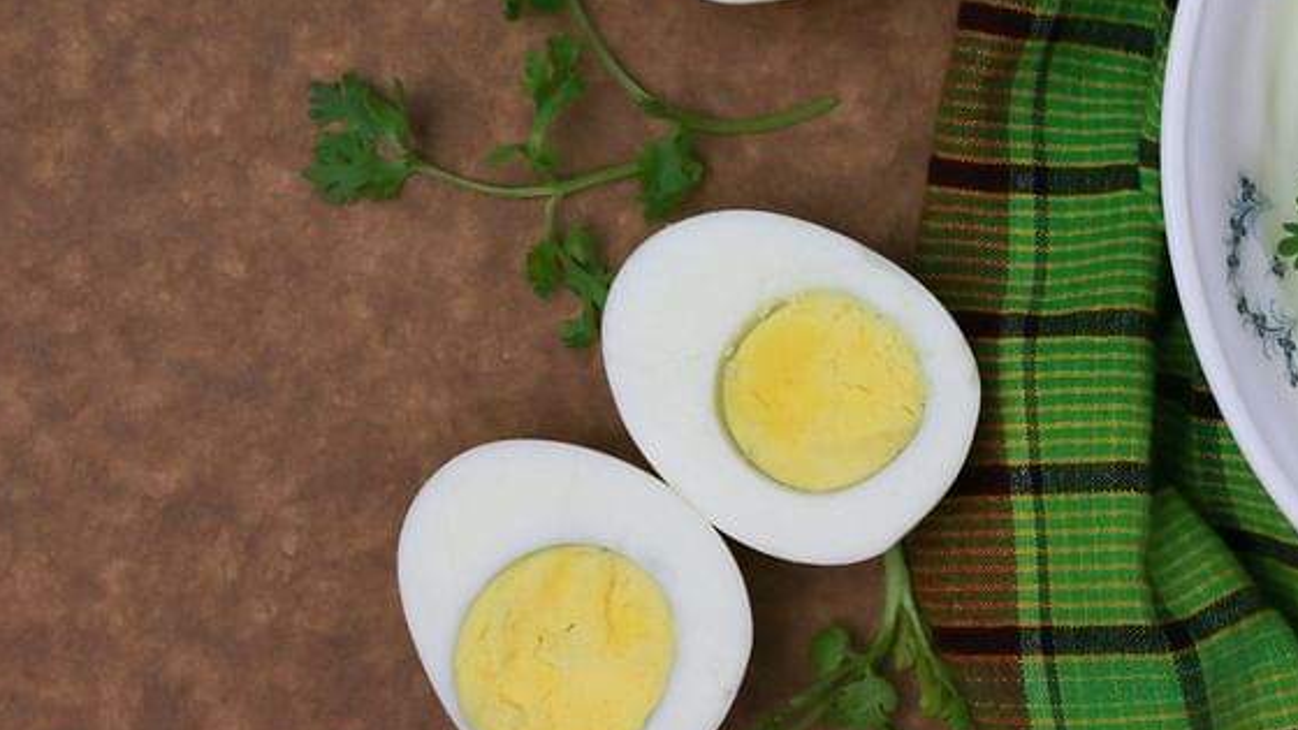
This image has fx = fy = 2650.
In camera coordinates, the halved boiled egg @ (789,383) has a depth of 15.0 inches.
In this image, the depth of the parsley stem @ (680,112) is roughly 16.0 inches.
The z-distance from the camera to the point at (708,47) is 16.1 inches.
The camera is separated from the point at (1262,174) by 14.7 inches.
